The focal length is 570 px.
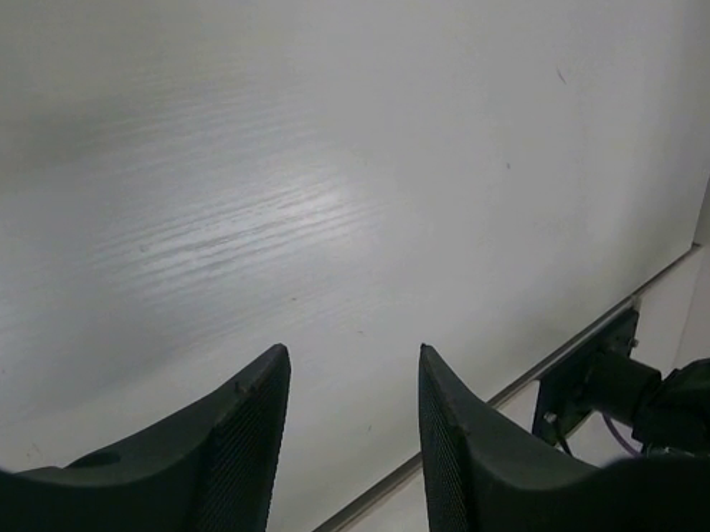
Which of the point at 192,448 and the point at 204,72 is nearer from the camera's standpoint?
the point at 192,448

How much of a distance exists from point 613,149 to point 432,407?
0.419 m

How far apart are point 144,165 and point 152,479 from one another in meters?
0.165

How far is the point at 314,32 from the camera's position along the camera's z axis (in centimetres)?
23.8

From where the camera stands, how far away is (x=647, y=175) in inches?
20.54

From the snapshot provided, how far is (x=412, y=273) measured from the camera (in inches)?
13.01

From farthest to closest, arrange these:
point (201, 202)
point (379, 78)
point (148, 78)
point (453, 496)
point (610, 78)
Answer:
point (610, 78) → point (379, 78) → point (201, 202) → point (148, 78) → point (453, 496)

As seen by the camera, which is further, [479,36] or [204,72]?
[479,36]

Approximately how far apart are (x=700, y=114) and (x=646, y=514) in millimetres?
653

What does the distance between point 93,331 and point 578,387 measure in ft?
1.520

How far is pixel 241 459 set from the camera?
9.3 centimetres

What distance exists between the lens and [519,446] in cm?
8.1

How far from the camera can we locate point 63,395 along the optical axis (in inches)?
8.37

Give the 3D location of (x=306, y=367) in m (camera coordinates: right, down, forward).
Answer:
(-0.025, 0.054, 0.295)

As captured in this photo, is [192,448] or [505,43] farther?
[505,43]

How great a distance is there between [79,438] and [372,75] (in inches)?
7.88

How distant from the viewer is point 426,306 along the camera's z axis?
351 mm

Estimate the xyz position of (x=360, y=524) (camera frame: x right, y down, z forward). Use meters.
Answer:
(0.004, 0.172, 0.366)

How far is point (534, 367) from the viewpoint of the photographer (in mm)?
490

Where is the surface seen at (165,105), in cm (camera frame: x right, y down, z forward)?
(-6.8, -5.7, 20.6)

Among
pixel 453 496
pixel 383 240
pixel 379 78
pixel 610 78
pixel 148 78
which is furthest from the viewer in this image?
pixel 610 78

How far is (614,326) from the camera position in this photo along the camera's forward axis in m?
0.562

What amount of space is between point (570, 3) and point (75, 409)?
355 millimetres
